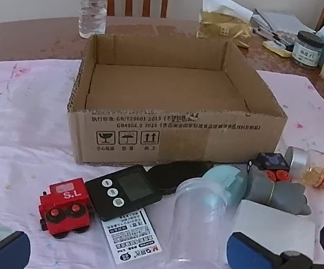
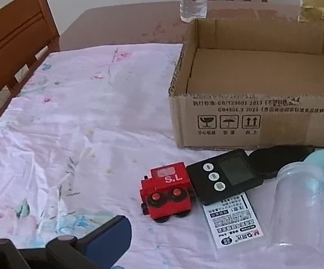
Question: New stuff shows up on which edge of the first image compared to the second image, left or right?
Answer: right

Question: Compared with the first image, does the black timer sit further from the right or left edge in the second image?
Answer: left

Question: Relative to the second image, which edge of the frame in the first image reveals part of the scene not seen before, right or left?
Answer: right

